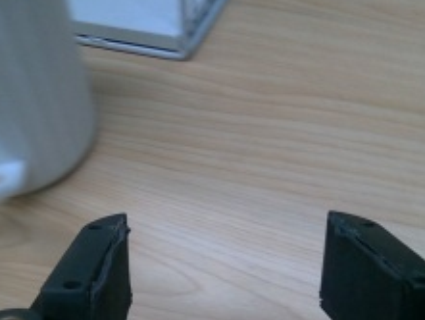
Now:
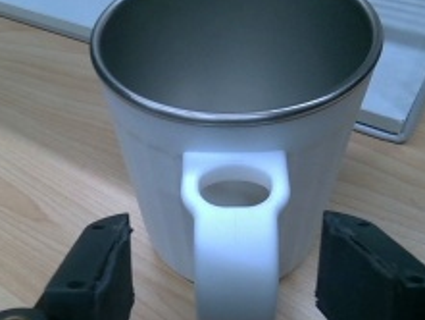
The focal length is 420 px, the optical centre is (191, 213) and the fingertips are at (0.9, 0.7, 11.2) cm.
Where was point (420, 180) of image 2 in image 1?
[198, 86]
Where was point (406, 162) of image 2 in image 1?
[188, 75]
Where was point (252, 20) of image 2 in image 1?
out of view
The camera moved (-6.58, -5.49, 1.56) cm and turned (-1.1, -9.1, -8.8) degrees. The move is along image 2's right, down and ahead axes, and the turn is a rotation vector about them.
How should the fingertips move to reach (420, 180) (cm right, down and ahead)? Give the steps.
In image 1: (198, 86)
Lens distortion: small
Corrected for the turn = (198, 86) rotated by (1.1, 9.1, 8.8) degrees = (286, 82)
Shift in x = 286 - 420 = -134 px
Pixels from centre = 286 - 191 = 95 px
Depth = (focal length * move right - pixels from centre * move ahead) / shift = (420 * (-6.58) - 95 * 1.56) / (-134) = (-2763.6 - 148.2) / (-134) = -2911.8 / (-134) = 21.7 cm
Right of the camera = (x - centre x) * depth / focal length = (420 - 191) * 21.7 / 420 = 11.8 cm
Down from the camera = (y - centre y) * depth / focal length = (180 - 213) * 21.7 / 420 = -1.7 cm
Offset = (right, down, depth) - fingertips = (11.8, -1.7, 21.7) - (0.9, 0.7, 11.2) = (10.9, -2.4, 10.5) cm
If I closed now, would that point be between the fingertips? no
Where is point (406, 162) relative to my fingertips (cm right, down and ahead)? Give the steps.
In image 1: (188, 75)
Lens distortion: small
Corrected for the turn = (188, 75) rotated by (1.1, 9.1, 8.8) degrees = (278, 70)
Shift in x = 278 - 406 = -128 px
Pixels from centre = 278 - 191 = 87 px
Depth = (focal length * move right - pixels from centre * move ahead) / shift = (420 * (-6.58) - 87 * 1.56) / (-128) = (-2763.6 - 135.72) / (-128) = -2899.32 / (-128) = 22.7 cm
Right of the camera = (x - centre x) * depth / focal length = (406 - 191) * 22.7 / 420 = 11.6 cm
Down from the camera = (y - centre y) * depth / focal length = (162 - 213) * 22.7 / 420 = -2.8 cm
Offset = (right, down, depth) - fingertips = (11.6, -2.8, 22.7) - (0.9, 0.7, 11.2) = (10.7, -3.5, 11.5) cm
If I closed now, would that point be between the fingertips? no
